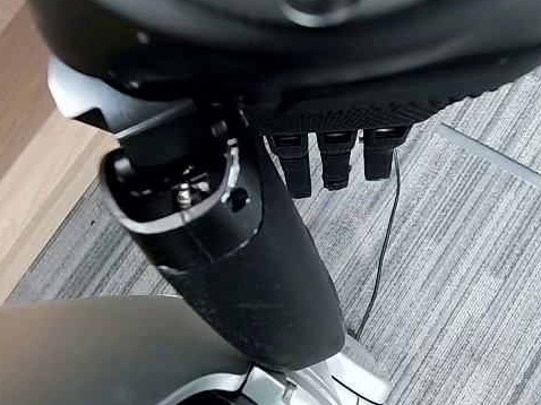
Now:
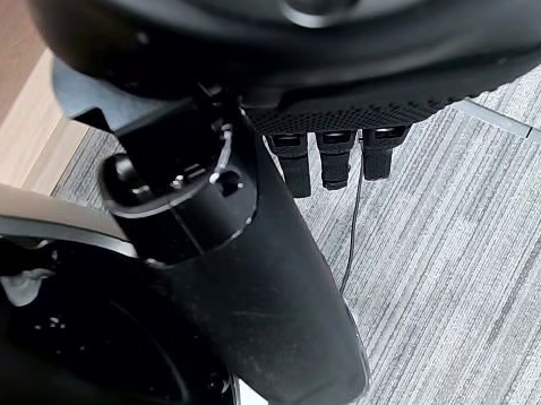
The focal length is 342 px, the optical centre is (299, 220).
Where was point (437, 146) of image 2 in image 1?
[467, 197]
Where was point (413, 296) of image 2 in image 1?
[432, 350]
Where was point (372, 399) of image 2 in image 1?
out of view
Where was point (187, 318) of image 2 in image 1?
on the gripper
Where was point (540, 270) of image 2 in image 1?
out of view
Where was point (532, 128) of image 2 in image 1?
out of view
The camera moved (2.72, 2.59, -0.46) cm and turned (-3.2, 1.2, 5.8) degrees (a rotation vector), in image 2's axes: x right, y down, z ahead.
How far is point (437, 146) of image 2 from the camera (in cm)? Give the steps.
Same point in image 1: (467, 197)
Lens distortion: small
Without the rotation = (467, 197) rotated by (3.2, -1.2, -5.8) degrees = (455, 162)
Parallax in x = 455 - 437 = 18 px
Pixels from centre = 455 - 299 = 156 px
Depth = (focal length * move right - pixels from centre * move ahead) / parallax = (342 * 2.72 - 156 * (-0.46)) / 18 = (930.24 - (-71.76)) / 18 = 1002 / 18 = 55.7 cm
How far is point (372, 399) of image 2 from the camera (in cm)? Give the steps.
Same point in image 1: out of view, so can't triangulate
Depth ≈ 50.3 cm
